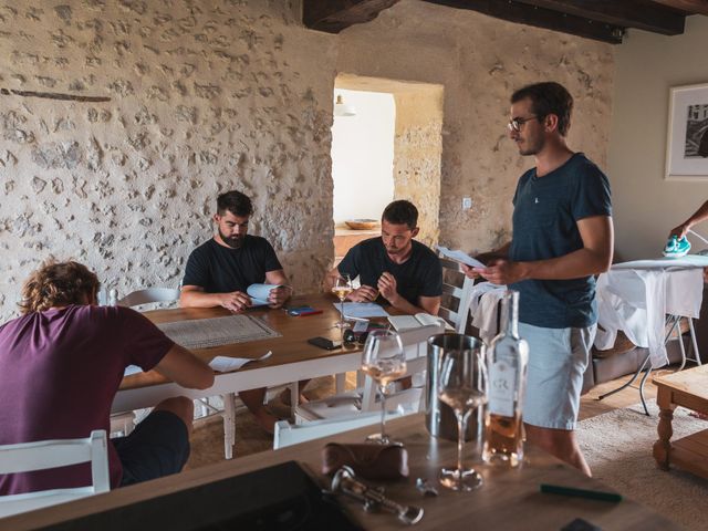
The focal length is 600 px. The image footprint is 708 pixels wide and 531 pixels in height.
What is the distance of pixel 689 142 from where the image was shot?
4875 millimetres

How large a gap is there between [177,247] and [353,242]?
3587 mm

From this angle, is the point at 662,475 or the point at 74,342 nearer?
the point at 74,342

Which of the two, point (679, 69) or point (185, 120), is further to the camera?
point (679, 69)

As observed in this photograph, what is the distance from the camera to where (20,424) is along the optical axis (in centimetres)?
150

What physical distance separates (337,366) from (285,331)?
1.13 feet

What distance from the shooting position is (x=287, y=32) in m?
3.57

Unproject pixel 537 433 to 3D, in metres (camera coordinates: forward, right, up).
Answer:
(2.02, 0.62, -0.57)

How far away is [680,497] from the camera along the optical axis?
2557 mm

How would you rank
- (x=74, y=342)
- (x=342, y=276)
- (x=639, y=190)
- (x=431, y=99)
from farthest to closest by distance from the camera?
(x=639, y=190) > (x=431, y=99) > (x=342, y=276) > (x=74, y=342)

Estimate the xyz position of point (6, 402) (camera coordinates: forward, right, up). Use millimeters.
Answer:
(1501, -876, -344)

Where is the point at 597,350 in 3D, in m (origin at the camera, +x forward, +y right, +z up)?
(3.64, 1.49, -0.52)

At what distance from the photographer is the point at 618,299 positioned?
368cm

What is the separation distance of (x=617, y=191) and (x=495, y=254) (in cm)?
374

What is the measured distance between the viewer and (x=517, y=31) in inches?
184

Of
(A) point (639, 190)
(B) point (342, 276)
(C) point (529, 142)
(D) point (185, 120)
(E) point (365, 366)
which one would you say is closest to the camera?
(E) point (365, 366)

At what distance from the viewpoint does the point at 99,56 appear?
9.95 feet

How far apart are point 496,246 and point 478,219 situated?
31 cm

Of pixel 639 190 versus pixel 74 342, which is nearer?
pixel 74 342

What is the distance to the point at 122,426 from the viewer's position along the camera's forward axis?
2500 mm

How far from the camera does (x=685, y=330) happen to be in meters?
4.16

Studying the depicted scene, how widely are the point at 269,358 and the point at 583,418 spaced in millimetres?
2152

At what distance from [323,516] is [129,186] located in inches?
105
